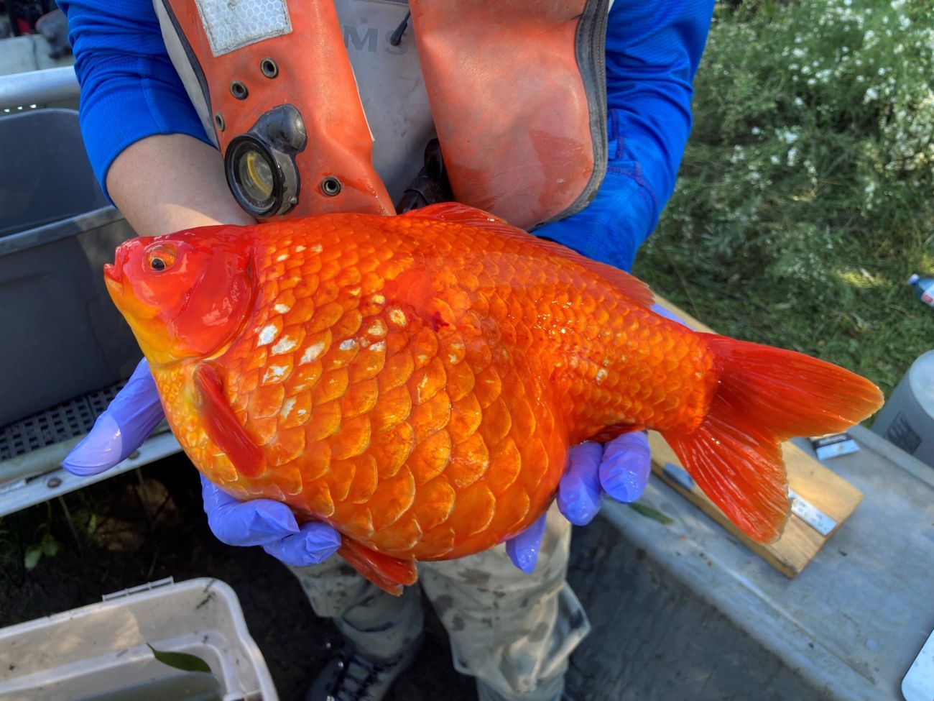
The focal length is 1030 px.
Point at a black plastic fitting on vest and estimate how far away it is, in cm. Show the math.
Position in the image: (267, 162)
Edges: (253, 215), (283, 105)
Size in pixels = sqrt((283 - 253)^2 + (215 - 105)^2) = 114 px
Actual size ≈ 5.9 cm
Distance = focal length * actual size / size in pixels = 1030 * 5.9 / 114 = 53.3 cm
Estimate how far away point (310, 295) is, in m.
0.460
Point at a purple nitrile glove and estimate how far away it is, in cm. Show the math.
Position in the image: (217, 504)
Edges: (99, 416), (321, 560)
Size in pixels = sqrt((321 - 99)^2 + (560 - 416)^2) = 265 px
Actual size ≈ 13.3 cm
Distance = focal length * actual size / size in pixels = 1030 * 13.3 / 265 = 51.7 cm
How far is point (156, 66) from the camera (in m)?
0.620
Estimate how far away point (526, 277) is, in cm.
48.8
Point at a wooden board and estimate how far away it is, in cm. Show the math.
Position in the image: (800, 482)
Edges: (657, 302), (825, 541)
Size in pixels = sqrt((825 - 657)^2 + (541 - 302)^2) = 292 px
Actual size ≈ 22.0 cm
Distance = focal length * actual size / size in pixels = 1030 * 22.0 / 292 = 77.6 cm
